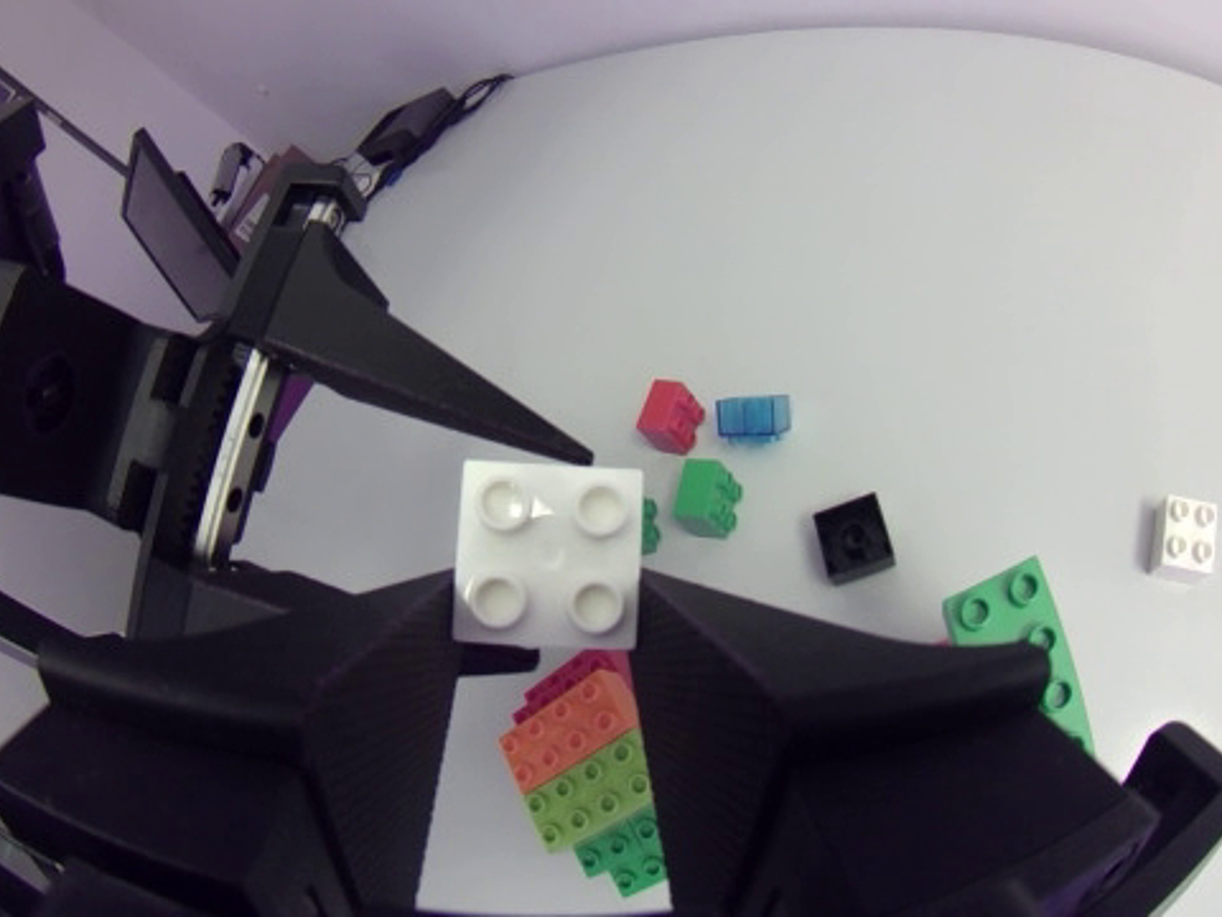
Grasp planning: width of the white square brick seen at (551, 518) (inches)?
Approximately 1.2 inches.
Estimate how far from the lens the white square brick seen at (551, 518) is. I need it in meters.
Approximately 0.096 meters.
